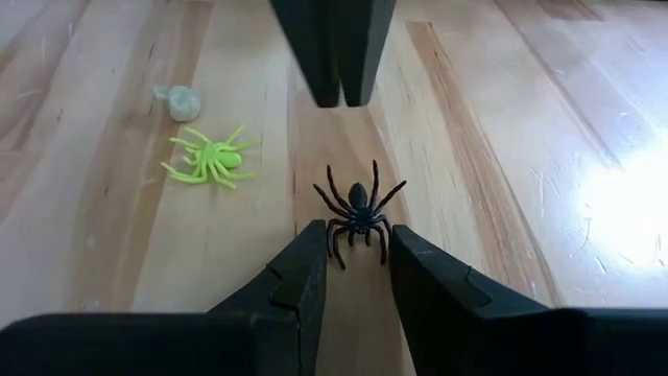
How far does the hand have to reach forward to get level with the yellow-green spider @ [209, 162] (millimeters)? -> Something like 24mm.
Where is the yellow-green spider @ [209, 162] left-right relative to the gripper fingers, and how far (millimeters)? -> About 56mm to the left.
